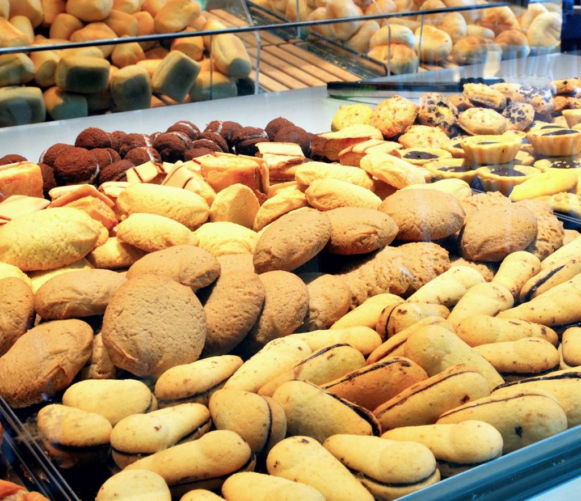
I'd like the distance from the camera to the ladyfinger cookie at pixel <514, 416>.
0.486 m

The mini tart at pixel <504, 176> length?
0.054 m

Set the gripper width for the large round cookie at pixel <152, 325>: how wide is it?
0.058 m

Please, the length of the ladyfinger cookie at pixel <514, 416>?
0.061 m

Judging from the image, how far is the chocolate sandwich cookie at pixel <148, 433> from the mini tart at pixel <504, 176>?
0.476 m

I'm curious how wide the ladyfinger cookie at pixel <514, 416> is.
0.032 m

